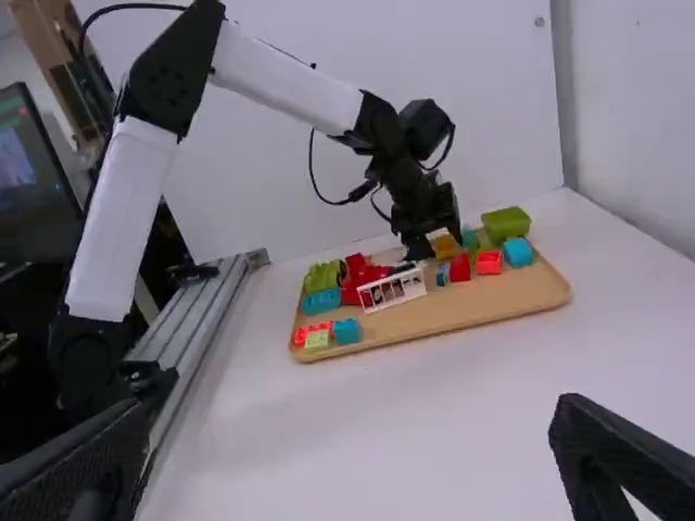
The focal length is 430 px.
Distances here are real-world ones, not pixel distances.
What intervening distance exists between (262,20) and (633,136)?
628 millimetres

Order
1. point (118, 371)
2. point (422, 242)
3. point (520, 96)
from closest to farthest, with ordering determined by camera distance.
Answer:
point (118, 371), point (422, 242), point (520, 96)

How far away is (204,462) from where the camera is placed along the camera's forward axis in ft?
1.503

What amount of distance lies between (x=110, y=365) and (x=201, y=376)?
0.210 m

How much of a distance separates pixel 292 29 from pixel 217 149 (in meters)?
0.255

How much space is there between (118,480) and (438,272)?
0.595 metres

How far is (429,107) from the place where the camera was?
23.00 inches

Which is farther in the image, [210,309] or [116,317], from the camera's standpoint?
[210,309]

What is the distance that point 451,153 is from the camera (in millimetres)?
828

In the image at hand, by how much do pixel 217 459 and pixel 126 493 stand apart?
1.367 feet

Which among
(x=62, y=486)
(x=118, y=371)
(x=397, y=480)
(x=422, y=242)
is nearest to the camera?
(x=62, y=486)

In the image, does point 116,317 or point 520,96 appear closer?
point 116,317

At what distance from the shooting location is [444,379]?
469 millimetres

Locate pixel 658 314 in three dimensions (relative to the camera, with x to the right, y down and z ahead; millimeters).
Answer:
(343, 54, 467)

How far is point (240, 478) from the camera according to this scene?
42.6 centimetres

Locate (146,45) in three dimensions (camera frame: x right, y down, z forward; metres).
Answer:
(-0.353, -0.384, 0.733)

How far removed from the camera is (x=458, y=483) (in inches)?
14.03

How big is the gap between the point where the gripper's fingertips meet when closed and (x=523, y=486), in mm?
315

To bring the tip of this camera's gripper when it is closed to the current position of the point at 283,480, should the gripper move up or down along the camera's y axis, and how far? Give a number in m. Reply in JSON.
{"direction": "down", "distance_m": 0.173}

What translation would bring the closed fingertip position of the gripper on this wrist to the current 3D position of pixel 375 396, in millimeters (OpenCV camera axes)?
(29, 112, 381)

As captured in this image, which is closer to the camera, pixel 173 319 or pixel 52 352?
pixel 52 352

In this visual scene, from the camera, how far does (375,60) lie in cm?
75.5

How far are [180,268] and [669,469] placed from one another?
895mm

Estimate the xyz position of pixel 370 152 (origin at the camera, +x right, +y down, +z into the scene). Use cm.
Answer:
(2.9, -15.2, 57.3)

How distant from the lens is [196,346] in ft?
2.056

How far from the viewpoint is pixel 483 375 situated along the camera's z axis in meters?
0.458

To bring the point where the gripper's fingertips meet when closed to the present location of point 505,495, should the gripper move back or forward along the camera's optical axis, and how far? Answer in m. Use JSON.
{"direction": "forward", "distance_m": 0.241}
